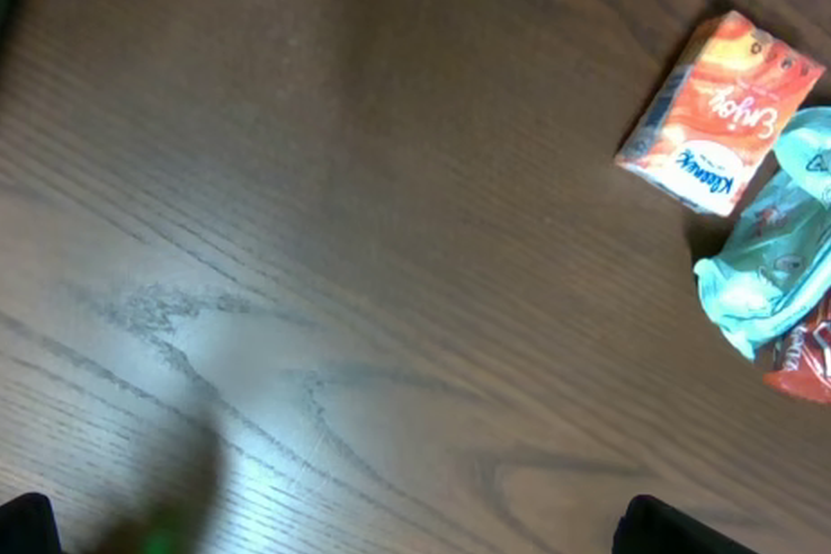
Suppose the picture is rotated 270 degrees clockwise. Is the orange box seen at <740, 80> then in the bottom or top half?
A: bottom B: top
B
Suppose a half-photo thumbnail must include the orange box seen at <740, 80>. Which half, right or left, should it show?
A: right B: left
A
